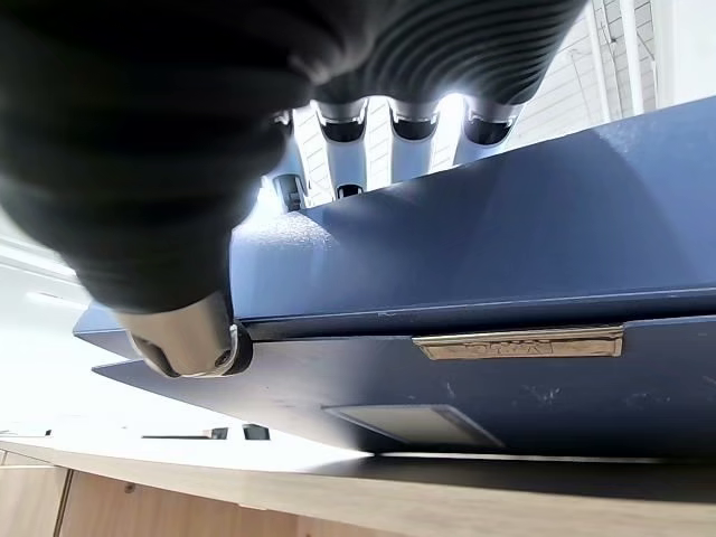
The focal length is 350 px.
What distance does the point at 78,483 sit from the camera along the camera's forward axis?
449 millimetres

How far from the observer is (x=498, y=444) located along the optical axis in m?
0.149

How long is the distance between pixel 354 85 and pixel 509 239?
0.052m

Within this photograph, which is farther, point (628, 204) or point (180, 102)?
point (628, 204)

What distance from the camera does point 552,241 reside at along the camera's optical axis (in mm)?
78

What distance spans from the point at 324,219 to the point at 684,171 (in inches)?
3.27

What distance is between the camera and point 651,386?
80 mm

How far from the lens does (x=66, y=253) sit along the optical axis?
0.057 metres

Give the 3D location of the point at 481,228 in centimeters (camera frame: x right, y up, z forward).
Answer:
(3.3, 1.4, 8.6)

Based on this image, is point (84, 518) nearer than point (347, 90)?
No

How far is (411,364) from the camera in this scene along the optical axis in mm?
107

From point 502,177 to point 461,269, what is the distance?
0.024 meters

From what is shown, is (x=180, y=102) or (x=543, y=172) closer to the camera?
(x=180, y=102)

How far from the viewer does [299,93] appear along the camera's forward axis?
0.069 m

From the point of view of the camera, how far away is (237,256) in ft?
0.387

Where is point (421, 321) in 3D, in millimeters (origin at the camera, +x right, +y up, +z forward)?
(21, -9, 94)

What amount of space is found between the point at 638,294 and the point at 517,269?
2.2 centimetres

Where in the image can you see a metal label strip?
[516, 341]
